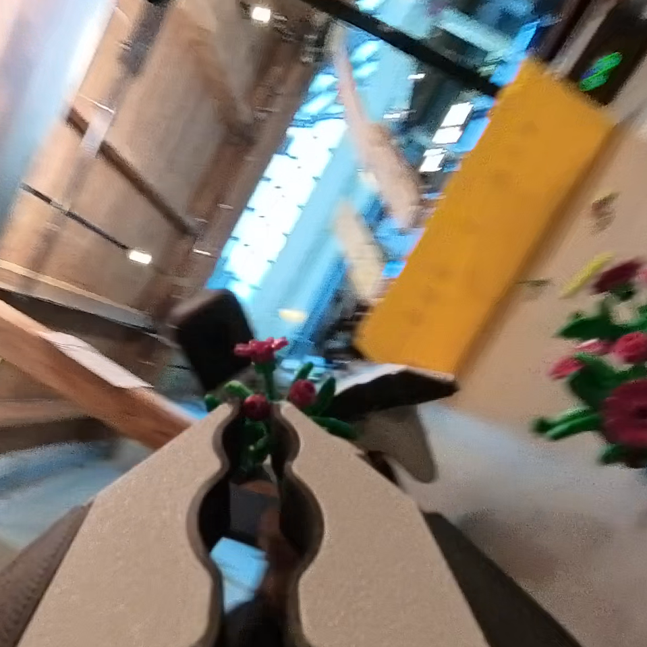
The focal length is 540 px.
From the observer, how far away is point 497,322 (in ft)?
1.731

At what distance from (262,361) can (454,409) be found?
1.072 feet

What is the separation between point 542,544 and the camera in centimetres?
19.1

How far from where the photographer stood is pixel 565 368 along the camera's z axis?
16.4 centimetres

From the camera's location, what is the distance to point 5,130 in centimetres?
251.9

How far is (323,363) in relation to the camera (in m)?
1.644

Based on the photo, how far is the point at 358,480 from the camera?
9.9 cm

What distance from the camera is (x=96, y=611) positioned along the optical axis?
0.212 feet

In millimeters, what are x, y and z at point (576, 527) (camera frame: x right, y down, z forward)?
(83, 69, 180)

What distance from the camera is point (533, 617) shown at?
0.071 metres

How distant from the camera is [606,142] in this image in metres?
0.577

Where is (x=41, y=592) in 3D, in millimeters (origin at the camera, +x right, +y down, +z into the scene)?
(-40, 38, 67)

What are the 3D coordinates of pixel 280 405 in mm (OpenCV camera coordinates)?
(-11, 21, 129)
